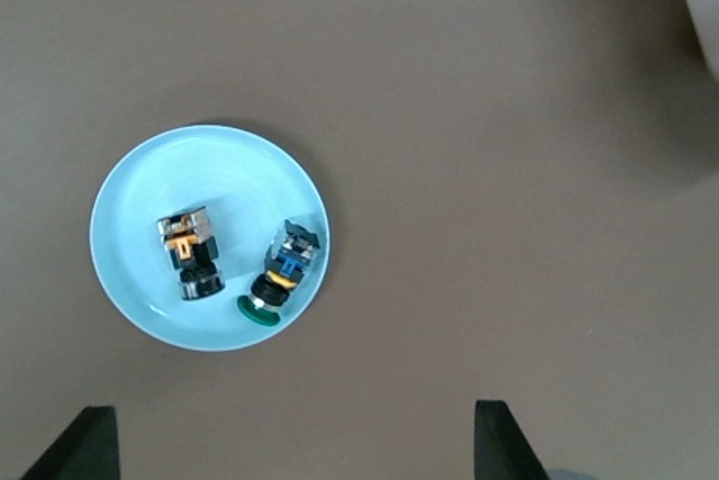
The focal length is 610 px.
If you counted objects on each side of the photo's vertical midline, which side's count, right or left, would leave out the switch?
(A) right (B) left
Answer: A
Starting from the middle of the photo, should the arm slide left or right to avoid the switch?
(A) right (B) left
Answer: A
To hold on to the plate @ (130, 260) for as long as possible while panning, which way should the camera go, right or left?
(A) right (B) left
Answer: B
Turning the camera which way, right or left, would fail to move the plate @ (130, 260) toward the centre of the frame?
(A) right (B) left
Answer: A
